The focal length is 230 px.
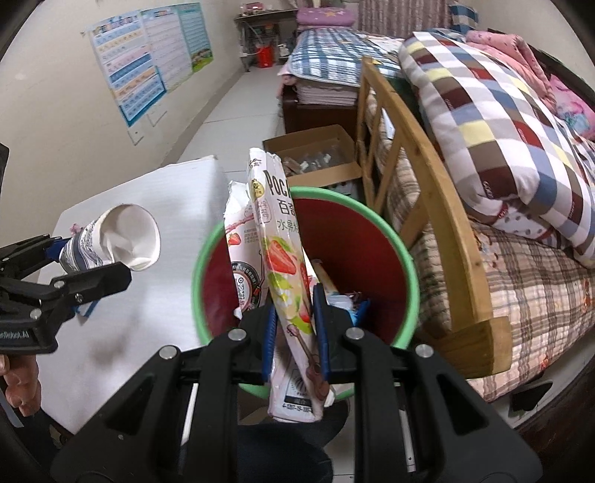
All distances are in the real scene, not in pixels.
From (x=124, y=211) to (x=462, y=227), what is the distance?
0.273 meters

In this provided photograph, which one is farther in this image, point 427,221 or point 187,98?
point 187,98

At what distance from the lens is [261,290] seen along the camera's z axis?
0.450 ft

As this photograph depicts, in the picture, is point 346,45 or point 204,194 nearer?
point 204,194

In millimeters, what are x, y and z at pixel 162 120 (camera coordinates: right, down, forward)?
(-733, -618, 994)

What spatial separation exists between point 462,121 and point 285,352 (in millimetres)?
414

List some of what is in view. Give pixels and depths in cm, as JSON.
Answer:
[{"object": "strawberry-printed snack bag", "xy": [283, 260], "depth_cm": 11.0}, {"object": "green-rimmed red plastic bin", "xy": [372, 230], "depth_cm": 27.0}]

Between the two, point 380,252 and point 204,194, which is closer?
point 380,252

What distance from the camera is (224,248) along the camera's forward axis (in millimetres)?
270

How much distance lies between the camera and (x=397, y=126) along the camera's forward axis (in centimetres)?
33.3

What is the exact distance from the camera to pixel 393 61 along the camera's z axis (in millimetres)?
661

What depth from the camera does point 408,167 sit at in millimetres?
379

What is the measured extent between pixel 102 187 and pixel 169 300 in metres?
0.798

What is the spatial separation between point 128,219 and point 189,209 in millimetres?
225

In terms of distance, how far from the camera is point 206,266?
24.2cm

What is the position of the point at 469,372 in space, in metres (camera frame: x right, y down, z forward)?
(0.166, 0.133, 0.140)

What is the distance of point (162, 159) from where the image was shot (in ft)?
3.473

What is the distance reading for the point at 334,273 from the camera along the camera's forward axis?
38.9 centimetres
